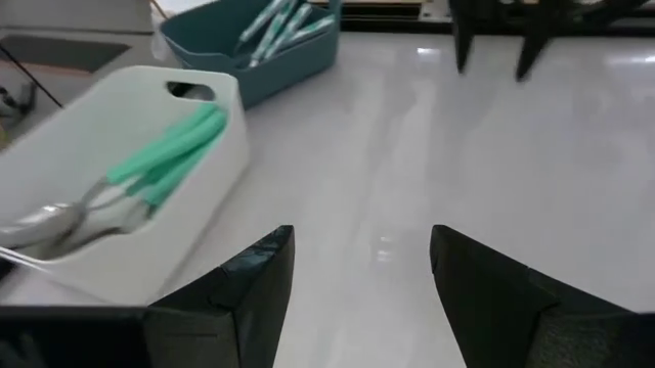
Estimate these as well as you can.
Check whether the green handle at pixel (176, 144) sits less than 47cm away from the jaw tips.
yes

